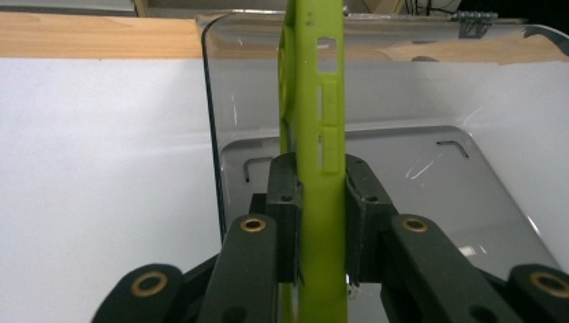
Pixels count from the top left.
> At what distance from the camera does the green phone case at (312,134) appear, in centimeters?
9.3 cm
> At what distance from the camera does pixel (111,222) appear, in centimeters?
17.7 cm
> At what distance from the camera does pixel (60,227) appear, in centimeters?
17.1 cm
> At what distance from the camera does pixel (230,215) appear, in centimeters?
19.1 cm
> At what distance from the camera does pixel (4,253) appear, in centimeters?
16.0 cm
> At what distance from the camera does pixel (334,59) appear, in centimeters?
9.4 cm
